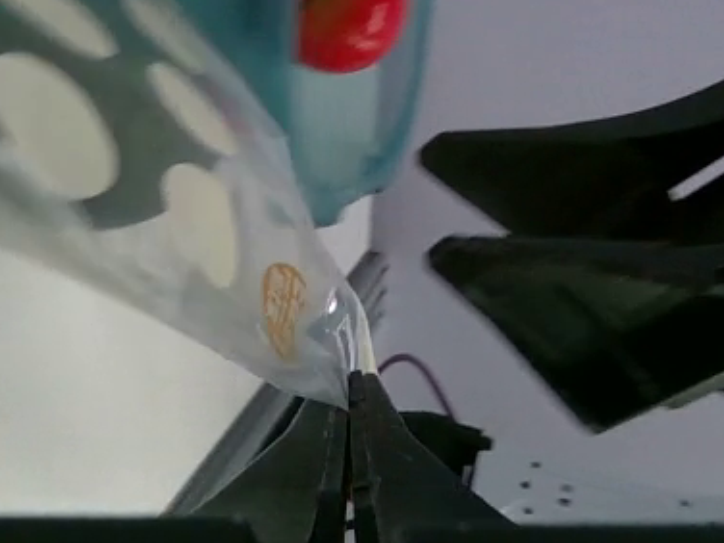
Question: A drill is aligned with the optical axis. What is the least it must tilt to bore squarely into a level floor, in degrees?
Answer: 77 deg

